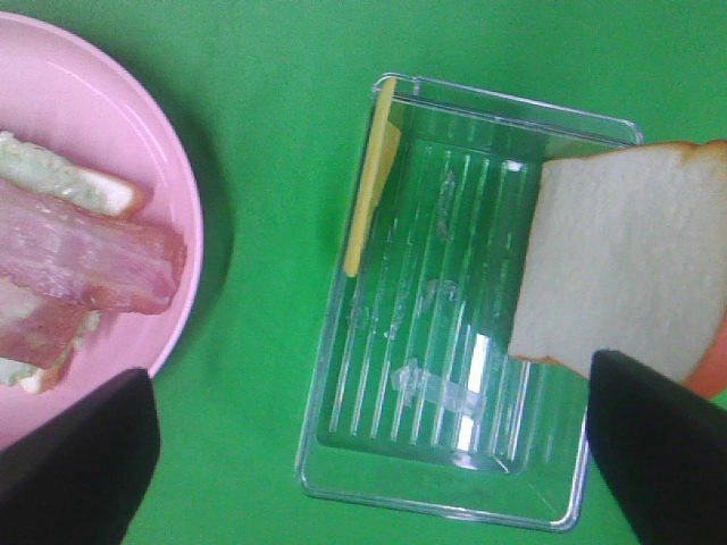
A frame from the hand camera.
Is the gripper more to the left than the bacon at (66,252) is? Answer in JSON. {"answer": false}
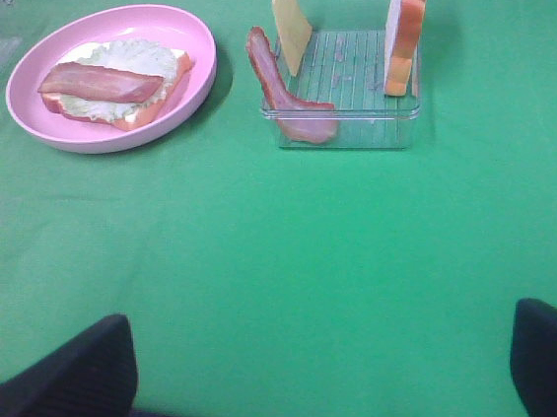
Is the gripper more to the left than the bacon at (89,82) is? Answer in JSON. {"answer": false}
